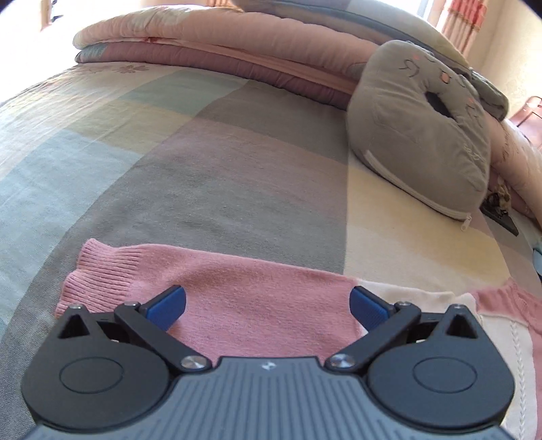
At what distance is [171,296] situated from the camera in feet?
0.391

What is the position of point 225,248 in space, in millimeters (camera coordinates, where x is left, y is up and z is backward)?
(35, -16, -201)

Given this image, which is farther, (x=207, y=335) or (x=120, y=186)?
(x=120, y=186)

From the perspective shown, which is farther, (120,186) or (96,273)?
(120,186)

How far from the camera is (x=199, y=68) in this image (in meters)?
0.541

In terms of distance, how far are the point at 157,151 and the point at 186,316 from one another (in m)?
0.202

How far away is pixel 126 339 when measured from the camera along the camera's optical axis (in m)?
0.081

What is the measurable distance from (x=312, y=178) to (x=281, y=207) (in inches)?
2.94

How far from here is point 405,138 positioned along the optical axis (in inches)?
12.37

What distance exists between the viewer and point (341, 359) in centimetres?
6.1

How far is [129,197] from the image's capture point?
0.698ft

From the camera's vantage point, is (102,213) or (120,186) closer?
(102,213)

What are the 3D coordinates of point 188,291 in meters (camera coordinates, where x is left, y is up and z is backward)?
(0.056, -0.044, -0.167)

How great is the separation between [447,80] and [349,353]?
1.770 ft

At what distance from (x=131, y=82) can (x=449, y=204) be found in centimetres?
65.1

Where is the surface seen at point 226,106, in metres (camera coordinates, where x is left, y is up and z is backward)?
(0.072, 0.207, -0.389)

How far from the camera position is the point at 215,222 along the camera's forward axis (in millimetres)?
217

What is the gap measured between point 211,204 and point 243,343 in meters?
0.129

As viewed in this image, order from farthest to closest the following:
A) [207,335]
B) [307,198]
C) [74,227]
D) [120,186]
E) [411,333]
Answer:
1. [307,198]
2. [120,186]
3. [74,227]
4. [207,335]
5. [411,333]

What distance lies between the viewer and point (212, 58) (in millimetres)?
517

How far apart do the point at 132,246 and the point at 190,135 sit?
7.43 inches

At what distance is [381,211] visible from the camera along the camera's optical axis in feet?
0.946

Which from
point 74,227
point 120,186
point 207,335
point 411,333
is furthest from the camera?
point 120,186
